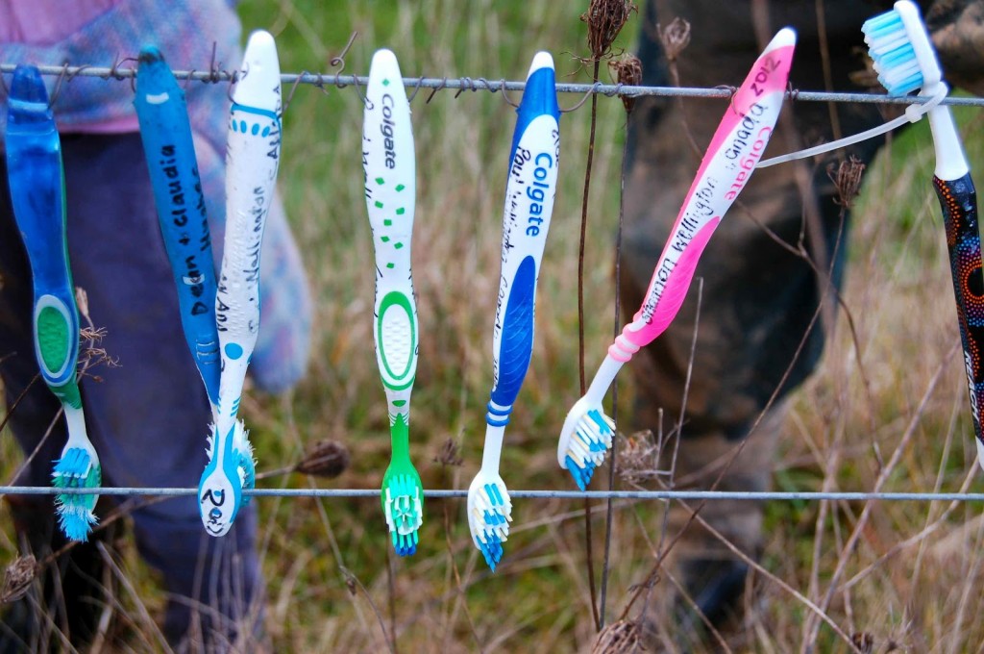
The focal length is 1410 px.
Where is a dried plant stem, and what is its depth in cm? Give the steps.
Position in the image: (581, 322)
Endpoints: (598, 58), (598, 625)
Span in pixels = 625 − 58 = 567 px
True span ≈ 23.3 cm
Depth = focal length × true span ÷ span in pixels = 1410 × 23.3 ÷ 567 = 57.9 cm
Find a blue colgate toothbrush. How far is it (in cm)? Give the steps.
Position in the image: (519, 289)
Endpoints: (487, 561), (546, 56)
Span in pixels = √((546 − 487)² + (561 − 56)²) = 508 px
True span ≈ 18.4 cm
Depth = focal length × true span ÷ span in pixels = 1410 × 18.4 ÷ 508 = 51.1 cm
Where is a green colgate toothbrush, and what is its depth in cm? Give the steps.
Position in the image: (394, 283)
Endpoints: (381, 50), (405, 555)
Span in pixels = √((405 − 381)² + (555 − 50)²) = 506 px
True span ≈ 18.1 cm
Depth = focal length × true span ÷ span in pixels = 1410 × 18.1 ÷ 506 = 50.4 cm
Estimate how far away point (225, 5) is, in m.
0.68
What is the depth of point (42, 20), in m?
0.63
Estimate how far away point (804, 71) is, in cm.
74.9
